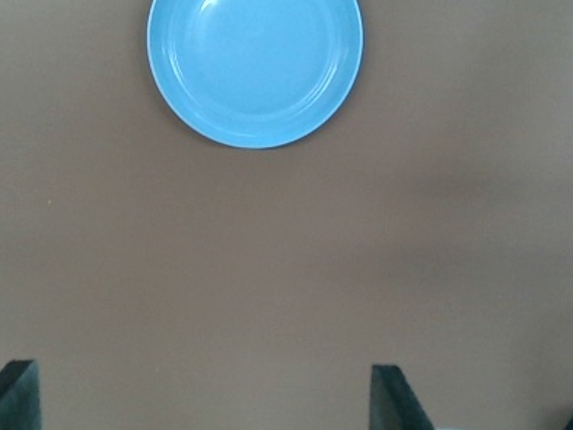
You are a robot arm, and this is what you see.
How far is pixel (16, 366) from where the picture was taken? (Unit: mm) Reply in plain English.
From the lens, pixel (16, 366) is about 141 millimetres away.
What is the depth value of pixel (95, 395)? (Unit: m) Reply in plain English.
The distance from the camera to pixel (95, 395) is 0.639 metres.
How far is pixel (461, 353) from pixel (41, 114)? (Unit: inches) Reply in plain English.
The segment joining pixel (461, 353) and pixel (41, 114) has a length of 20.1 inches.
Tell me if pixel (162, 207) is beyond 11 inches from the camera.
yes
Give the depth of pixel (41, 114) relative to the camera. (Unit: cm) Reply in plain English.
In camera coordinates, pixel (41, 114) has a depth of 54.3 centimetres.
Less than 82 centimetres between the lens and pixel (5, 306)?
yes
